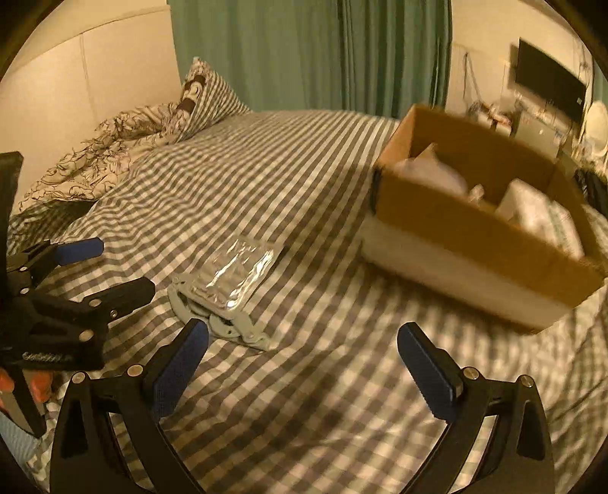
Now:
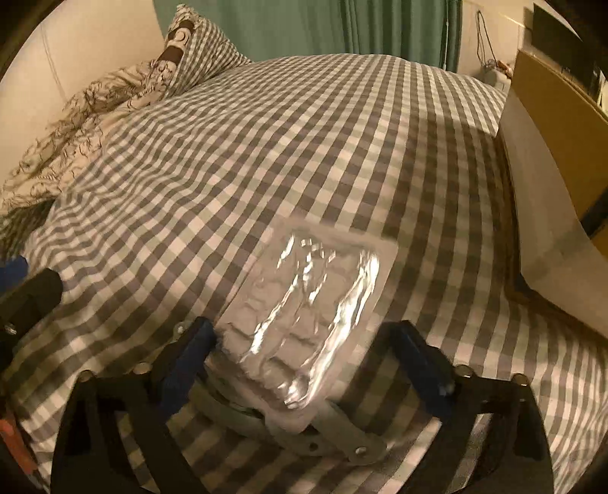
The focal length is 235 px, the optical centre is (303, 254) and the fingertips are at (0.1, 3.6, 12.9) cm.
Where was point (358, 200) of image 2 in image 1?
[281, 219]
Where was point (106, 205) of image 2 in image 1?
[138, 210]
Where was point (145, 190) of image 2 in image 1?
[166, 206]
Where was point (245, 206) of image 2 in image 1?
[223, 222]
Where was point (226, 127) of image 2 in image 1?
[219, 172]
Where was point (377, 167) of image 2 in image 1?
[298, 201]
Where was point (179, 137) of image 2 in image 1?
[189, 175]
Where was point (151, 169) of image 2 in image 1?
[169, 194]
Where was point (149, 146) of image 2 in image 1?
[168, 178]
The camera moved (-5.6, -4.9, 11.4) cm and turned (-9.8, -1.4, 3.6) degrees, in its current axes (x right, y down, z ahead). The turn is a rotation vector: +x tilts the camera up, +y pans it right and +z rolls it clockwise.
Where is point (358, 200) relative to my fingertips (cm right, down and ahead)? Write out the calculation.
In image 1: (281, 219)
Lens distortion: small
With the camera's turn undone = (281, 219) rotated by (9.8, 1.4, -3.6) degrees = (282, 178)
Parallax in x = 282 - 358 = -76 px
Pixels from centre = 282 - 303 = -21 px
Depth = (focal length * move right - pixels from centre * move ahead) / parallax = (235 * (-5.6) - (-21) * 11.4) / (-76) = (-1316 - (-239.4)) / (-76) = -1076.6 / (-76) = 14.2 cm
Right of the camera ≈ 3.5 cm
Down from the camera ≈ -3.4 cm
Offset = (right, down, depth) - fingertips = (3.5, -3.4, 14.2) - (0.1, 3.6, 12.9) = (3.4, -7.0, 1.3) cm
Between the fingers? no
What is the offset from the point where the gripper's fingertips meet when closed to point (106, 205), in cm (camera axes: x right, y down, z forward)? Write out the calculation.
In image 1: (138, 210)
Lens distortion: too large to triangulate
Depth ≈ 16.1 cm
Right of the camera ≈ -18.7 cm
Down from the camera ≈ -4.7 cm
Offset = (right, down, depth) - fingertips = (-18.7, -4.7, 16.1) - (0.1, 3.6, 12.9) = (-18.8, -8.3, 3.2) cm
Between the fingers? no
